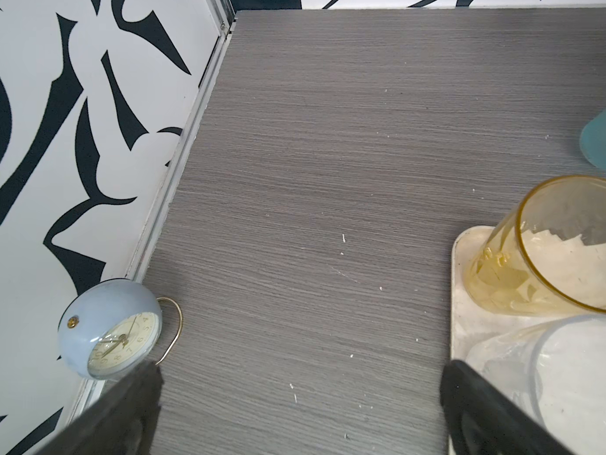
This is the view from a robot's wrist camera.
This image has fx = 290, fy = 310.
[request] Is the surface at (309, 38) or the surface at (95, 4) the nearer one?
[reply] surface at (95, 4)
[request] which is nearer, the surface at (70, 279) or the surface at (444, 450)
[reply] surface at (444, 450)
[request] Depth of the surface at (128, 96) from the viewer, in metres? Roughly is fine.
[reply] 0.38
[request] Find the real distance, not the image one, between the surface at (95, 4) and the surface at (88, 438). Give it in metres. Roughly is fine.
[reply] 0.42
